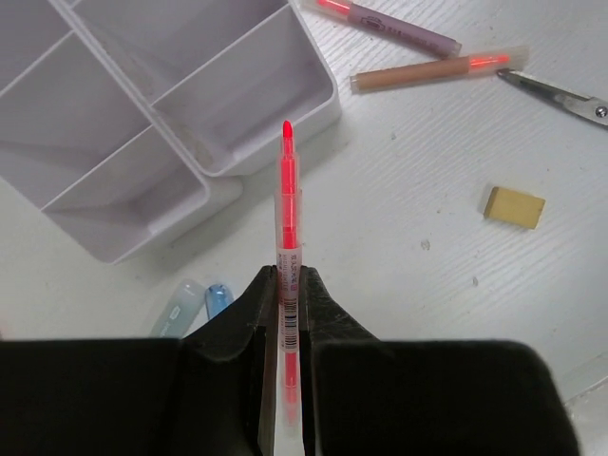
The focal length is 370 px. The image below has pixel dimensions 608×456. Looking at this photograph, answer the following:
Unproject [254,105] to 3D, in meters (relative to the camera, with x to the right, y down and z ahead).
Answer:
(-0.039, -0.095, 0.277)

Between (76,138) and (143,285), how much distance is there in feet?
0.42

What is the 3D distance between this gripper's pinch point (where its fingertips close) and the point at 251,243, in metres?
0.15

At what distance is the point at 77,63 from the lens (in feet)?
0.65

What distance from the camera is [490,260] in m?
0.27

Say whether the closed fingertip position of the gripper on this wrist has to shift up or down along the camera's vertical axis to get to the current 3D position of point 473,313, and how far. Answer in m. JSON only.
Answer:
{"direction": "down", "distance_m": 0.044}

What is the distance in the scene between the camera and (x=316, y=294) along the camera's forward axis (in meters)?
0.11

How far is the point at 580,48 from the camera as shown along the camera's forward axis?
0.24 m

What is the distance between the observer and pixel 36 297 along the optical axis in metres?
0.34

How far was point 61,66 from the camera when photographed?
19.4 centimetres

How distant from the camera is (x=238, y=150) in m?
0.29

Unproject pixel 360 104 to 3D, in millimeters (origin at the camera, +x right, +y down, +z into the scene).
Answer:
(39, -94, 271)

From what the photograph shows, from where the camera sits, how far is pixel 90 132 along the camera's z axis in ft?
0.87

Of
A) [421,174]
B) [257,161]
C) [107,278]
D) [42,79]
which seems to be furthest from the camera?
[107,278]

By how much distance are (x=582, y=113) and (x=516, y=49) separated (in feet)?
0.20

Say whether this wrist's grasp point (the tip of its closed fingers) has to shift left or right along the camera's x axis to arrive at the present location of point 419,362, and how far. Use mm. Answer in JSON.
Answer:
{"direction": "right", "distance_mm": 16}

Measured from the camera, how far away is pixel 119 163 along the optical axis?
0.730 feet

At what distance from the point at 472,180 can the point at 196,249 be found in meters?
0.22

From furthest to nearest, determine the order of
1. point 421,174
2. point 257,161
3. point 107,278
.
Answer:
1. point 107,278
2. point 421,174
3. point 257,161

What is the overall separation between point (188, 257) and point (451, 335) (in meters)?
0.22

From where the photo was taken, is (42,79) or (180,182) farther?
(180,182)

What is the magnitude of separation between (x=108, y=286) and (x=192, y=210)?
14.9 cm

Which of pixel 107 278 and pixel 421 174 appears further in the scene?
pixel 107 278

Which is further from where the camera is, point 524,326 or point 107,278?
point 107,278

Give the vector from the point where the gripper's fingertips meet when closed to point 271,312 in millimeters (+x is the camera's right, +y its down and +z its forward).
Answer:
(-4, 5, -50)

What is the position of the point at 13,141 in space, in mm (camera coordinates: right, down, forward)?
(-180, -57, 226)

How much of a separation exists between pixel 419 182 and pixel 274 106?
0.12 meters
